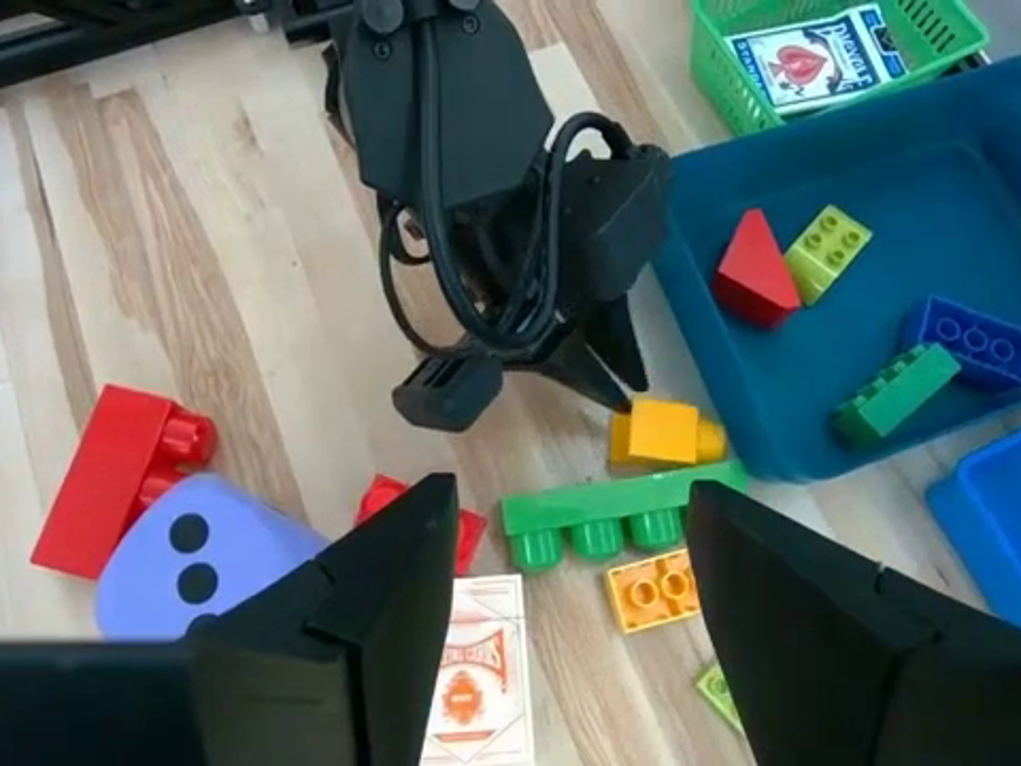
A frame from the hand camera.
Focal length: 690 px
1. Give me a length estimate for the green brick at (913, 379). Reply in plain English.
close to 0.073 meters
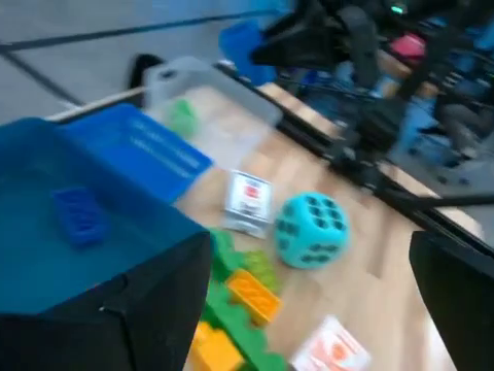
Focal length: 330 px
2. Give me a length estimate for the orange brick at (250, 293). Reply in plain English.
close to 0.067 meters
